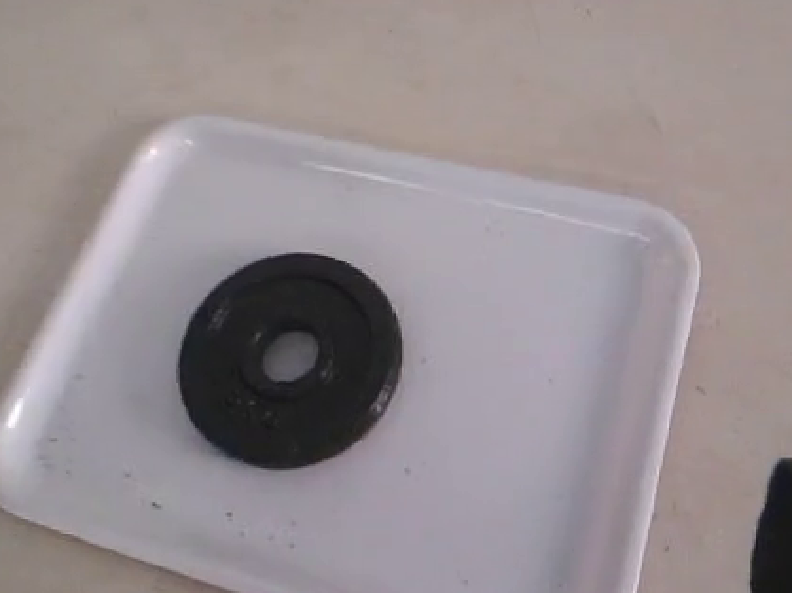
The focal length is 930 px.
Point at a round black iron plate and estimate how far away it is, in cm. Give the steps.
Pixel: (268, 421)
Edge pixels: (209, 440), (370, 280)
Apparent size = √((370 − 209)² + (440 − 280)²) = 227 px
Physical size ≈ 9.1 cm
Distance = focal length × physical size / apparent size = 930 × 9.1 / 227 = 37.3 cm
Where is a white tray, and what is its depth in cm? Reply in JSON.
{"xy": [470, 539], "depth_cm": 34.4}
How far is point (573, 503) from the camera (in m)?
0.34
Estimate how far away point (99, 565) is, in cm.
36.2
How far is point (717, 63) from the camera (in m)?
0.43
